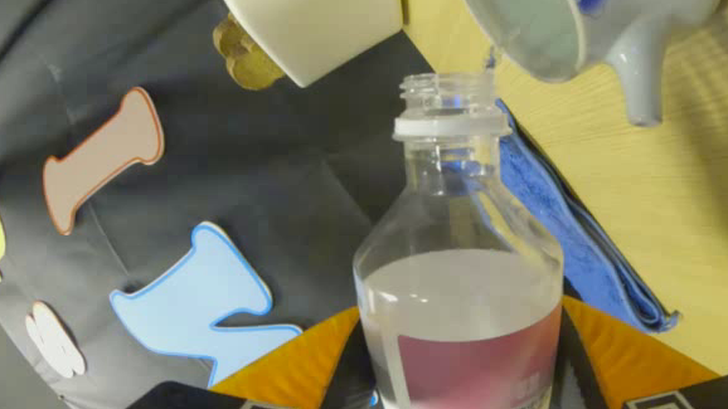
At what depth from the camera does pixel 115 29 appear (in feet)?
1.507

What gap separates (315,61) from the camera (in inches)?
17.04

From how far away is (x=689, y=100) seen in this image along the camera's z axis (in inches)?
5.64

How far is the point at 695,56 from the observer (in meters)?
0.120

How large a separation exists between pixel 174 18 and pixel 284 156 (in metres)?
0.282

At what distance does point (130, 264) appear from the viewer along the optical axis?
57.5 centimetres

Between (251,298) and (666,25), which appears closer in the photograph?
(666,25)

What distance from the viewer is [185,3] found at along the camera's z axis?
18.15 inches

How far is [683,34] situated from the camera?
0.088 m

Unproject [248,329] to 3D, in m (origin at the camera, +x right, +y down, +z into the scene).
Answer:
(-0.174, 0.211, 0.553)

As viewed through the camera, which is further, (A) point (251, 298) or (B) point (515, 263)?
(A) point (251, 298)

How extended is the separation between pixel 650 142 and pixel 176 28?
596 millimetres

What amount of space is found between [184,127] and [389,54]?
12.74 inches

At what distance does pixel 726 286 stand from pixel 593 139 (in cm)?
18.2

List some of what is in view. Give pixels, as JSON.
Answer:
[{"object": "tilted water bottle", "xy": [460, 325]}]

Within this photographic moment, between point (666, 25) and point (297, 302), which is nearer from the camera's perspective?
point (666, 25)

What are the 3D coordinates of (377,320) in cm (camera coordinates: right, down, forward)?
(0.2, 3.6, 10.7)

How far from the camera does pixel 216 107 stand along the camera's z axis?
1.761 feet
